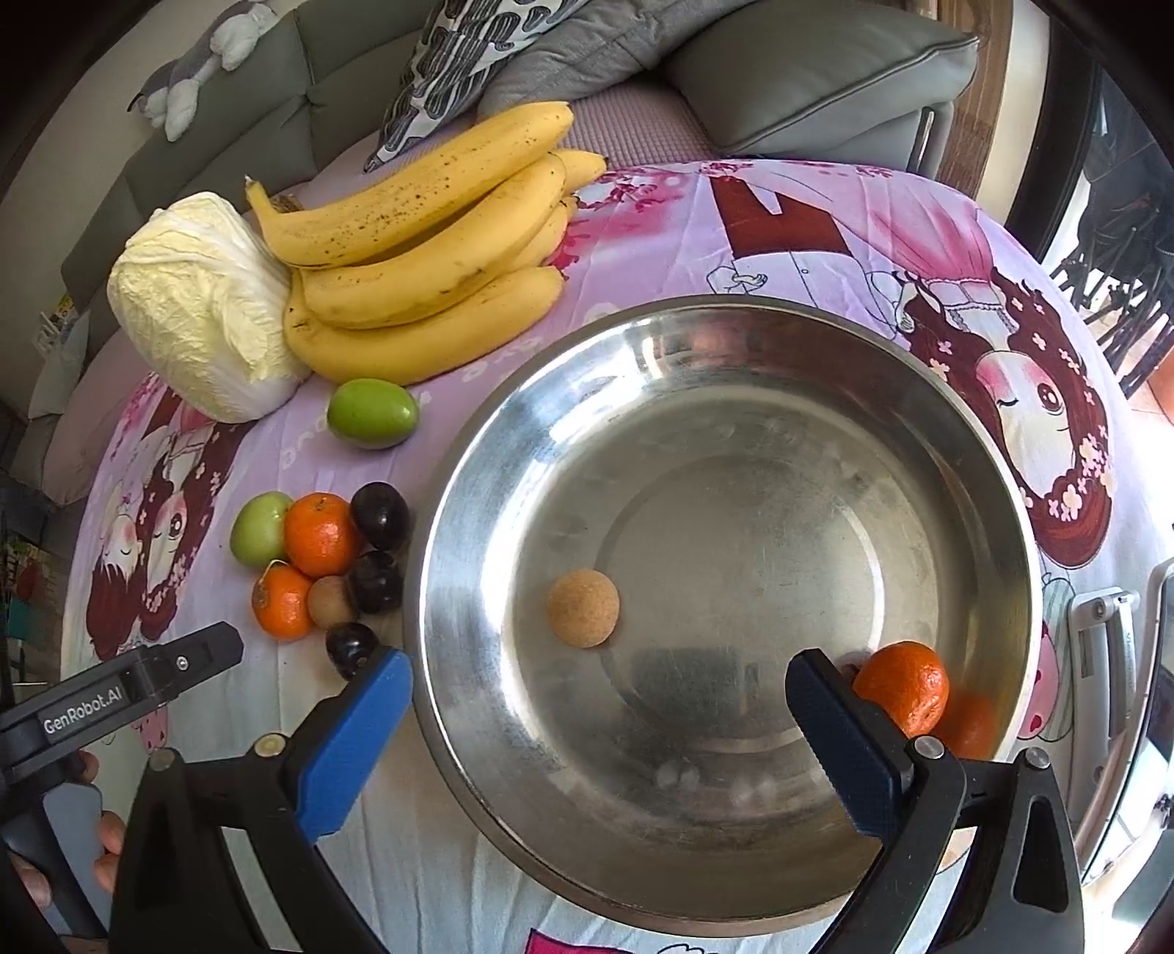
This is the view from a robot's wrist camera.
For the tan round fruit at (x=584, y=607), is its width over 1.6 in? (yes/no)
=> no
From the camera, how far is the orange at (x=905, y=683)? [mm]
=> 111 mm
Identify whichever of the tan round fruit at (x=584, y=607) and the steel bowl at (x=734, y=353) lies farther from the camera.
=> the steel bowl
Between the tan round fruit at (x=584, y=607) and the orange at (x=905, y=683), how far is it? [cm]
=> 11.0 cm
